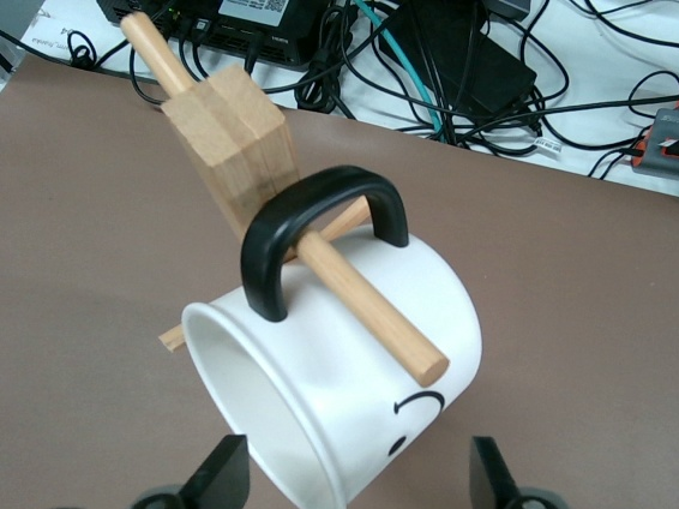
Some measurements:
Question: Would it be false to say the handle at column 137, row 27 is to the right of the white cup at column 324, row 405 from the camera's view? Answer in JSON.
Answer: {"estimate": "yes"}

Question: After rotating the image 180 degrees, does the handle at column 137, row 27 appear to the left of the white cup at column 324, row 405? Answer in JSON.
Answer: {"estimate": "no"}

